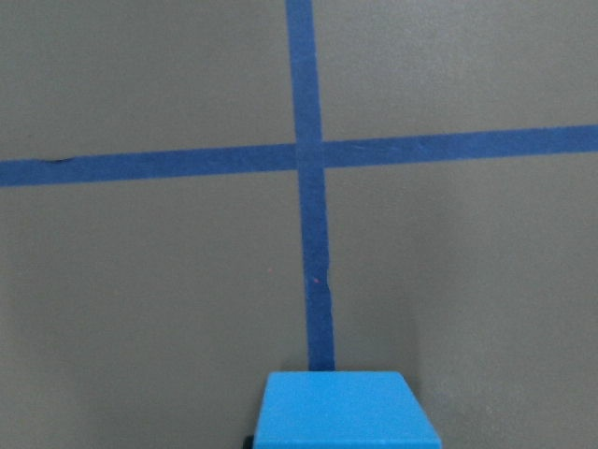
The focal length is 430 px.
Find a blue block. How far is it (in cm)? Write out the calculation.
Position in the image: (331, 409)
Endpoints: (262, 410), (421, 410)
Span in pixels = 421 − 262 = 159 px
Real span ≈ 4.6 cm
Distance = focal length × real span ÷ span in pixels = 430 × 4.6 ÷ 159 = 12.4 cm
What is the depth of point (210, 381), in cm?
16.5
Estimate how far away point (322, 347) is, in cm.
16.4
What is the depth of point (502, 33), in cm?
16.2
